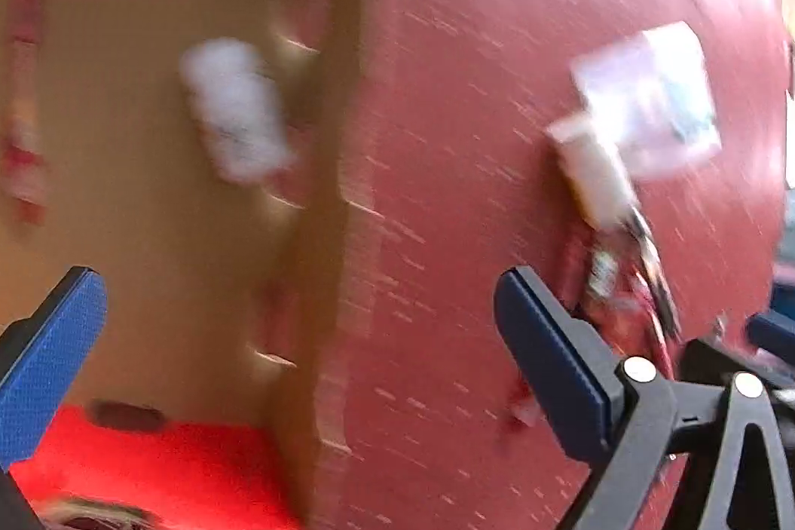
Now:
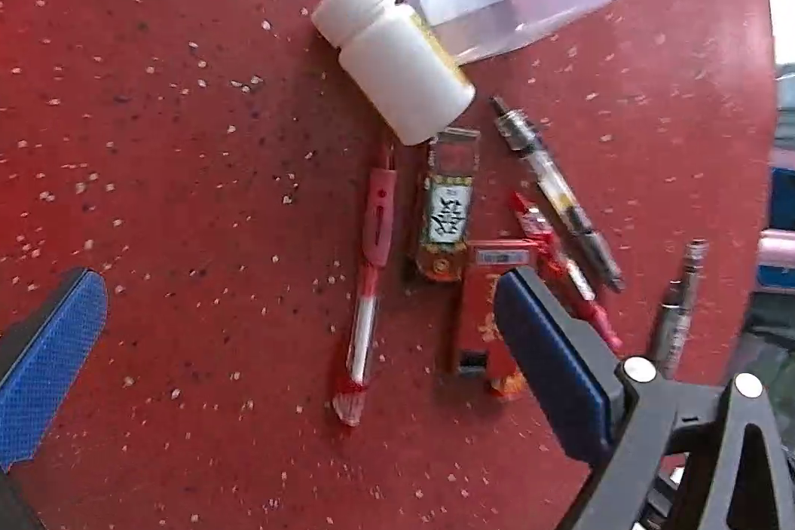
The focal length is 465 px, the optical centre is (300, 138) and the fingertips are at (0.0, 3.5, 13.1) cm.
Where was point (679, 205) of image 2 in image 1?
[715, 286]
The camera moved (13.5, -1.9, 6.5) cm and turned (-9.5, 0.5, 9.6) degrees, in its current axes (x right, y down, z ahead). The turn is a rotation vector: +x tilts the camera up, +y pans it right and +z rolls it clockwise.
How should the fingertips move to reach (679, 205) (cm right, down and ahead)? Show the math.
Match in image 1: (715, 286)
Lens distortion: too large to triangulate
Estimated depth ≈ 21.5 cm
Right of the camera ≈ 23.6 cm
Down from the camera ≈ 4.2 cm
Offset = (right, down, depth) − fingertips = (23.6, 4.2, 21.5) − (0.0, 3.5, 13.1) = (23.6, 0.7, 8.4) cm
Between the fingers? no
